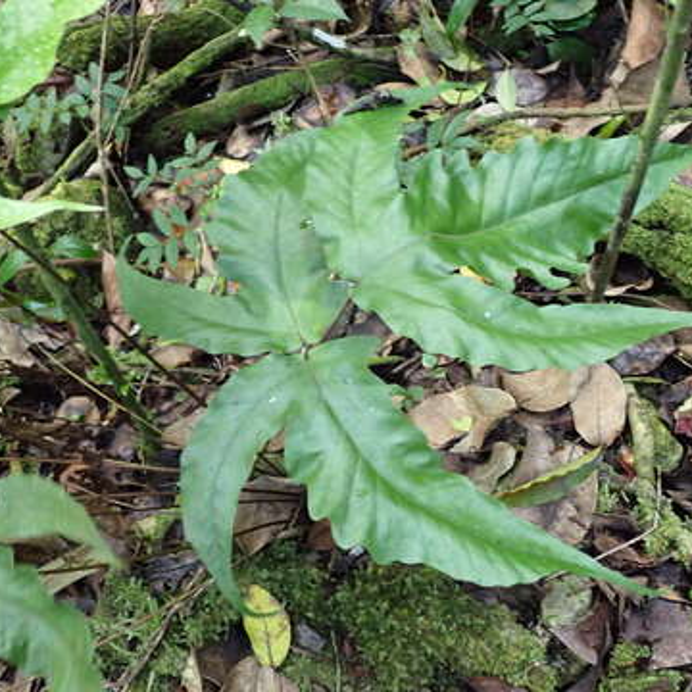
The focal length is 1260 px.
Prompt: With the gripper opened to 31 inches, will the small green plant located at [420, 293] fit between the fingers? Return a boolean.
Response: true

